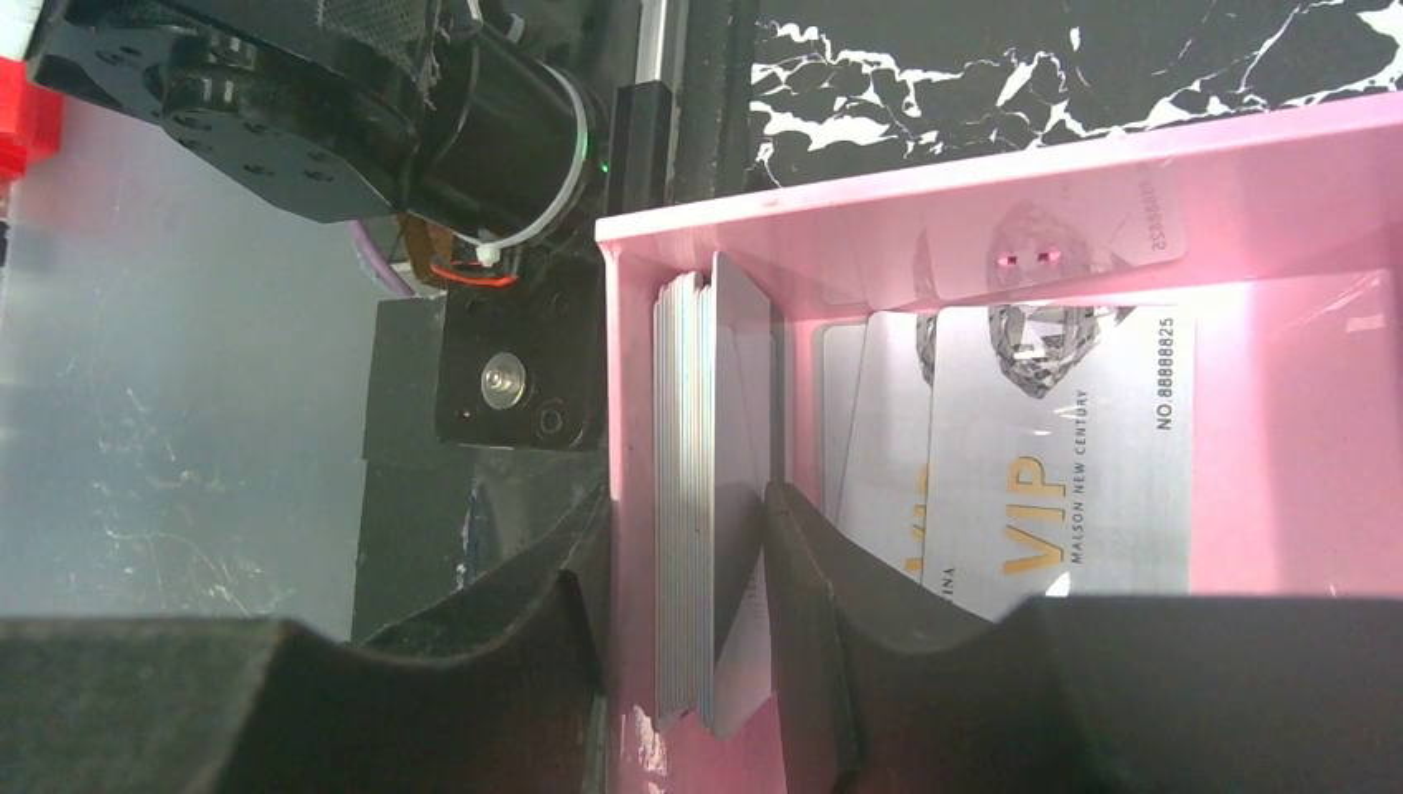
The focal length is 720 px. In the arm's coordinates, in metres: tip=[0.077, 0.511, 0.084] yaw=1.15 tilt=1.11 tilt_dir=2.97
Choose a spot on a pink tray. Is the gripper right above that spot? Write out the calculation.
Pink tray: pixel (1288, 177)
Spot straight below the gripper: (665, 489)
Error right in the picture ≈ 0.109 m
Error up in the picture ≈ 0.041 m
Picture right, in the arm's axes = (cos(yaw), sin(yaw)) = (cos(1.15), sin(1.15)) = (0.408, 0.913)
Picture up, in the arm's axes = (-sin(yaw), cos(yaw)) = (-0.913, 0.408)
Move = error right × picture right + error up × picture up = 0.109 × (0.408, 0.913) + 0.041 × (-0.913, 0.408) = (0.007, 0.116) m
Target = tip + move = (0.077, 0.511) + (0.007, 0.116) = (0.084, 0.627) m
Length of the move = √(0.007² + 0.116²) = 0.116 m
Lined up (within 0.02 m)? 0.116 ≥ 0.02, so no
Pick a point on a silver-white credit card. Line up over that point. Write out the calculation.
Silver-white credit card: pixel (1064, 381)
Spot straight below the gripper: (665, 489)
Error right in the picture ≈ 0.077 m
Error up in the picture ≈ 0.024 m
Picture right, in the arm's axes = (cos(yaw), sin(yaw)) = (cos(1.15), sin(1.15)) = (0.408, 0.913)
Picture up, in the arm's axes = (-sin(yaw), cos(yaw)) = (-0.913, 0.408)
Move = error right × picture right + error up × picture up = 0.077 × (0.408, 0.913) + 0.024 × (-0.913, 0.408) = (0.010, 0.080) m
Target = tip + move = (0.077, 0.511) + (0.010, 0.080) = (0.087, 0.591) m
Length of the move = √(0.010² + 0.080²) = 0.081 m
Lined up before moving (within 0.02 m)? 0.081 ≥ 0.02, so no
